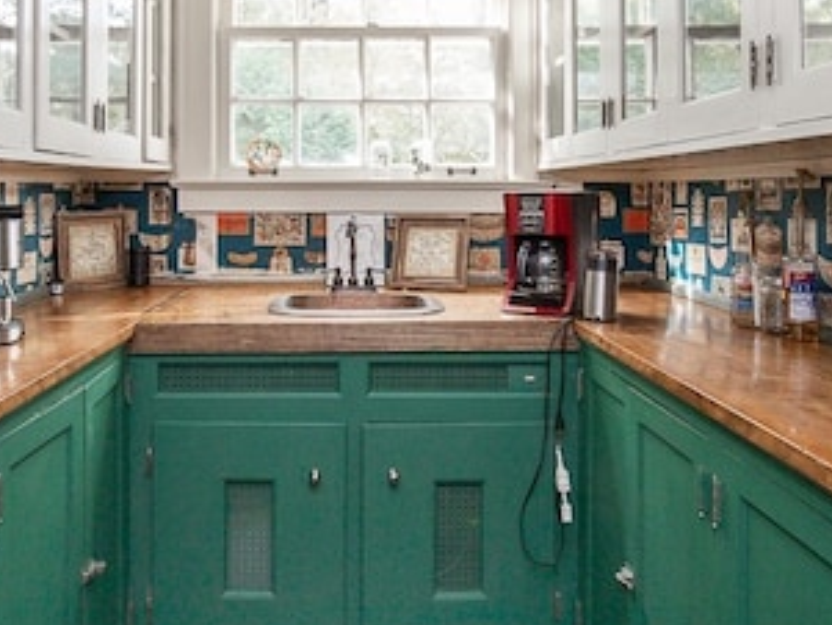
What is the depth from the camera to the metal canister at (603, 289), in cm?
228.1
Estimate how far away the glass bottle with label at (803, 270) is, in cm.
195.7
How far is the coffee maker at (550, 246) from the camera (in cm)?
240.8
